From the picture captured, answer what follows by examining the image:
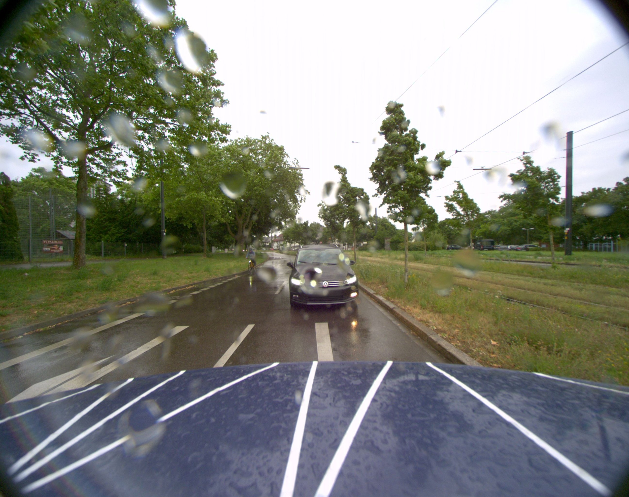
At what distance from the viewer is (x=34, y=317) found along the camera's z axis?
5216 millimetres

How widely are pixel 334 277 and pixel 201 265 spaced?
1453 centimetres

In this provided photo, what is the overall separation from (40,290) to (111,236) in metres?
17.0

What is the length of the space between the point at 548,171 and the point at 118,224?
32818 mm

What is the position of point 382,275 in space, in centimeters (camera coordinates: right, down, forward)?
(281, 104, 933)

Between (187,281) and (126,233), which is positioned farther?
(126,233)

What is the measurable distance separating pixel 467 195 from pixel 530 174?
4384 mm

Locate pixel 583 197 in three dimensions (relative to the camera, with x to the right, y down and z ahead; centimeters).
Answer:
(3986, -799, 3282)

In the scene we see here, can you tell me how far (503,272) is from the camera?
475 inches

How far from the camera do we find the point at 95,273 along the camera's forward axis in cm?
980

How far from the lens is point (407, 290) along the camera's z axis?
6.78m

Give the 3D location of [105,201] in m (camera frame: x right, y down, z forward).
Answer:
(-19.91, -4.70, 20.92)

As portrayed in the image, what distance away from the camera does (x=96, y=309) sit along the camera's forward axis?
6135mm

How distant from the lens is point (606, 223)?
1140 inches

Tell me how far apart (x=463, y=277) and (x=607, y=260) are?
42.0ft

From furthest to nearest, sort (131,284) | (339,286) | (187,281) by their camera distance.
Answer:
(187,281) → (131,284) → (339,286)

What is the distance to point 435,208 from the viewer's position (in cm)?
2311

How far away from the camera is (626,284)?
25.3ft

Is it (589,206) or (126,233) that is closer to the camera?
(126,233)

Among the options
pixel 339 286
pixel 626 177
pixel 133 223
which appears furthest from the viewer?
pixel 626 177

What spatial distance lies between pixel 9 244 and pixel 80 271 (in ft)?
34.5

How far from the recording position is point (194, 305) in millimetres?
6879

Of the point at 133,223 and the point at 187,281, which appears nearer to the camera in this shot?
the point at 187,281
